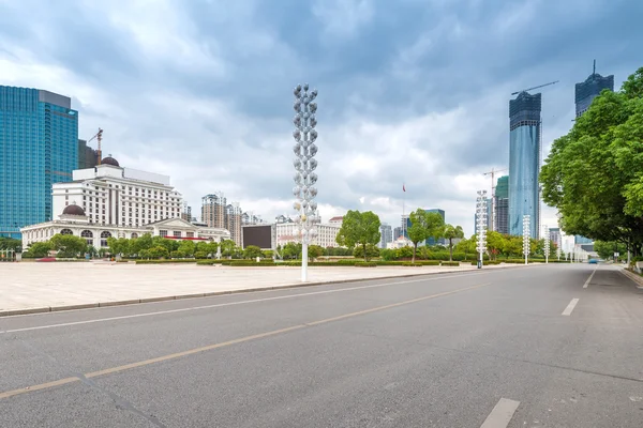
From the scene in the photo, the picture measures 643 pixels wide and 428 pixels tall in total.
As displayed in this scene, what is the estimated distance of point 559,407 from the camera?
3.80 m

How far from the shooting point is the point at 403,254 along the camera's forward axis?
6088 centimetres

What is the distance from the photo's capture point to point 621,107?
17.0 meters

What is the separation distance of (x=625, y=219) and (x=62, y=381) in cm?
2992

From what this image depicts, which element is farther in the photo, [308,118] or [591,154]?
[308,118]

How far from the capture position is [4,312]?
9.41 m

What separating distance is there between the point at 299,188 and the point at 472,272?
2106 cm

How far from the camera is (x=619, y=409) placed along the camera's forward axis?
12.3ft

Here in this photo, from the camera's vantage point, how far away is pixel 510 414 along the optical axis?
360 centimetres

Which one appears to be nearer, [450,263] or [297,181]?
[297,181]

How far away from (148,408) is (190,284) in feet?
49.6

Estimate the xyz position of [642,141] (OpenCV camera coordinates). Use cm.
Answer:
(1161, -262, 1349)

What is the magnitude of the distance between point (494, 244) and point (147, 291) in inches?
2757

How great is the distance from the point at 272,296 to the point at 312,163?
9185 millimetres

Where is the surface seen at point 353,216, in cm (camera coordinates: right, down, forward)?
(435, 37, 5138)

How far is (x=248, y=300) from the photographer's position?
40.6ft

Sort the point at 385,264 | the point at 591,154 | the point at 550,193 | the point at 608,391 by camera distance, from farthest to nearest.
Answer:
the point at 385,264
the point at 550,193
the point at 591,154
the point at 608,391

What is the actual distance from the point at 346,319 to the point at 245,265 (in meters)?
37.2

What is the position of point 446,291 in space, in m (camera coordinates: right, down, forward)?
(5.13, 3.19, 15.32)

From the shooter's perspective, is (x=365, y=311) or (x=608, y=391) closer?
(x=608, y=391)

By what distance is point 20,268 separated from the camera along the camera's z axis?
41812 mm

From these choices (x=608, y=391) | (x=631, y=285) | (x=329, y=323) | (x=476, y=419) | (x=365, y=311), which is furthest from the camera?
(x=631, y=285)

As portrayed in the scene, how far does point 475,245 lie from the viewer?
69062mm
